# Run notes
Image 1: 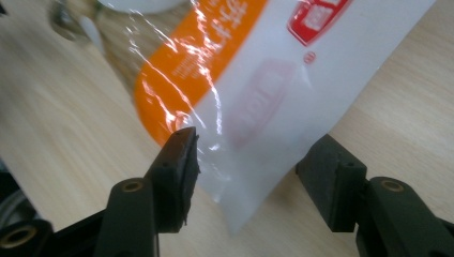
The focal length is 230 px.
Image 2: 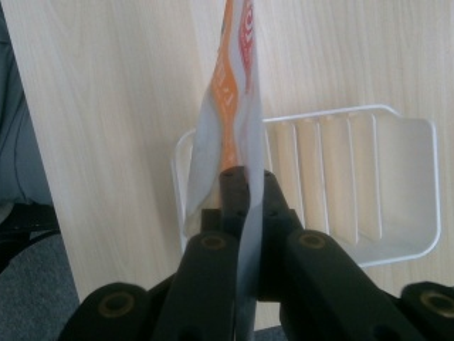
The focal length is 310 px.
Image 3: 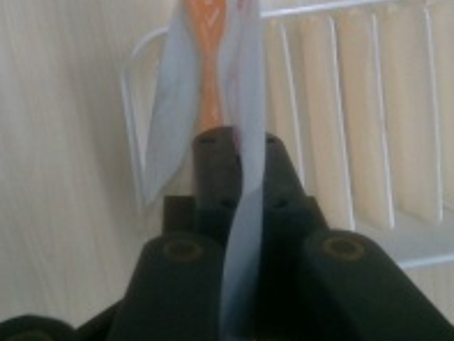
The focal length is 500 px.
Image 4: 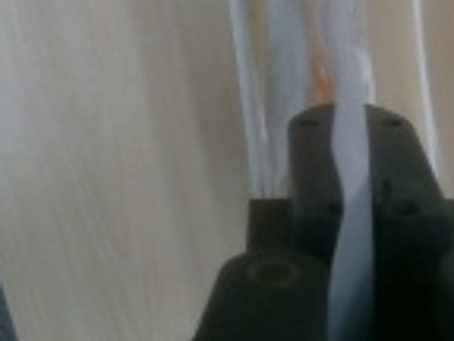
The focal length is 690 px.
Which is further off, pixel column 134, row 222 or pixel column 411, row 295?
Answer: Pixel column 134, row 222.
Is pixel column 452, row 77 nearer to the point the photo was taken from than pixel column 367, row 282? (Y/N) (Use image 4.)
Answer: N.
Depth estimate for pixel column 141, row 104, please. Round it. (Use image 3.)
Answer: 13 in.
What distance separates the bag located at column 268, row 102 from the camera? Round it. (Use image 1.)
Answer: 4 in.
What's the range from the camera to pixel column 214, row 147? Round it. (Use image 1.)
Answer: 4 in.
